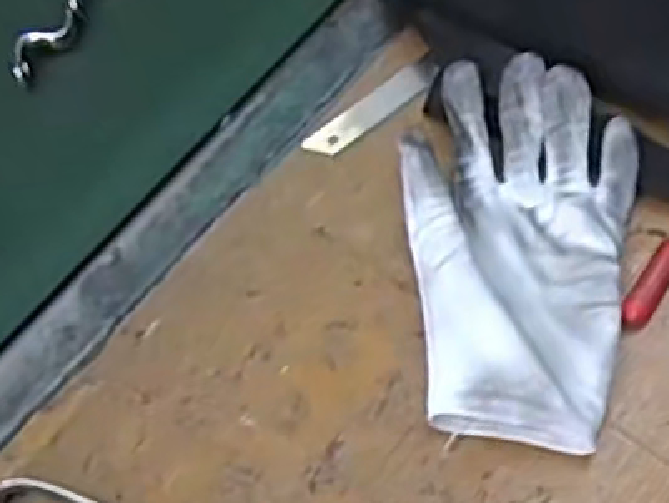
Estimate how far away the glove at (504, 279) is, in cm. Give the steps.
Endpoints: (530, 53), (489, 439)
Physical size ≈ 17.7 cm
Apparent size = √((530 − 489)² + (439 − 53)²) = 388 px
Focal length ≈ 940 px
Depth = focal length × physical size / apparent size = 940 × 17.7 / 388 = 42.9 cm
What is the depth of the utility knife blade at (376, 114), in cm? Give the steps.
Endpoints: (311, 152), (433, 64)
Physical size ≈ 7.8 cm
Apparent size = √((433 − 311)² + (152 − 64)²) = 150 px
Depth = focal length × physical size / apparent size = 940 × 7.8 / 150 = 48.9 cm
